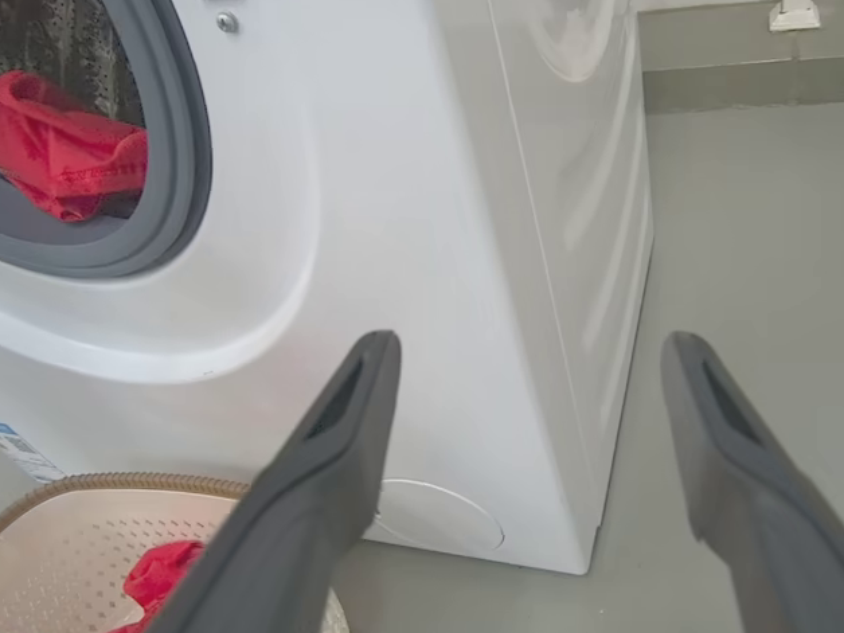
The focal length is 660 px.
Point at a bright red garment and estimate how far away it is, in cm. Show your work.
Location: (70, 155)
Edges: (31, 200), (78, 105)
Size in pixels = √((78 - 31)² + (200 - 105)²) = 106 px
Physical size ≈ 7.3 cm
Depth = focal length × physical size / size in pixels = 660 × 7.3 / 106 = 45.5 cm
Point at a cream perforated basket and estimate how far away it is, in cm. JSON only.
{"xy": [63, 542], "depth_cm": 51.2}
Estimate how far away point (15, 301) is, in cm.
46.5
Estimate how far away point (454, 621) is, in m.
0.483
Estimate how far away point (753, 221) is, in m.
0.756
